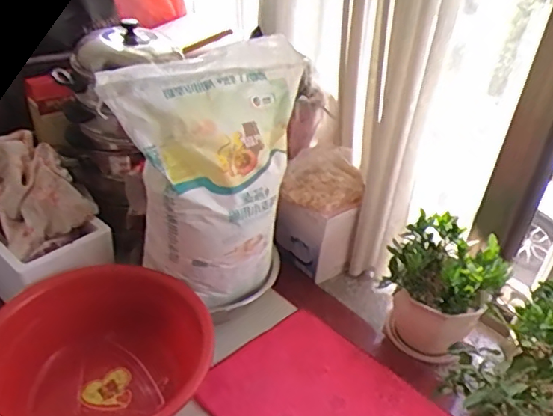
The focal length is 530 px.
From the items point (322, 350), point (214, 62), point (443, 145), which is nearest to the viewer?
point (214, 62)

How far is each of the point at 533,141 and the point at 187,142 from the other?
72.3 centimetres

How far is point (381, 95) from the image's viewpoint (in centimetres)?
125.4

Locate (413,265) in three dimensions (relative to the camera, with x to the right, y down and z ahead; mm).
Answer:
(306, 129, 1192)

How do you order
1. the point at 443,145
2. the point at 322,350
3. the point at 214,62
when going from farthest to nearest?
the point at 443,145 > the point at 322,350 > the point at 214,62

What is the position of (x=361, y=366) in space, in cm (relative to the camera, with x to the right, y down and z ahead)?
(19.0, 35.5, 120.1)

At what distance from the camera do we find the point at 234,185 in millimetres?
1098

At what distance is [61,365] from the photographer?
1134 millimetres

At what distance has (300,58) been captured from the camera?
4.266 ft

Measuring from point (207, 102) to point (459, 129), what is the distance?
69.0 cm

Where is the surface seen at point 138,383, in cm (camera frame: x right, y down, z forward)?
(-28.8, 36.6, 111.6)

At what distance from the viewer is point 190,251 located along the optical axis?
1.134 meters

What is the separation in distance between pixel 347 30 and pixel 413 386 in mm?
856

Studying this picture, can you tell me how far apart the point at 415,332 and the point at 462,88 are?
587mm

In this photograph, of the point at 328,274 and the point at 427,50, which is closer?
the point at 427,50

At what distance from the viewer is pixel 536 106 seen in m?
1.097

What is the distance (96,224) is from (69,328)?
24.4 centimetres

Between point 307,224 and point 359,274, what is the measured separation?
0.247m

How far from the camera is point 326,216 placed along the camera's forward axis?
1.301 meters

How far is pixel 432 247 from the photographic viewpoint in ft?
4.132

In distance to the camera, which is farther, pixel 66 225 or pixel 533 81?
pixel 66 225

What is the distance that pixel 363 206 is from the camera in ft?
4.498
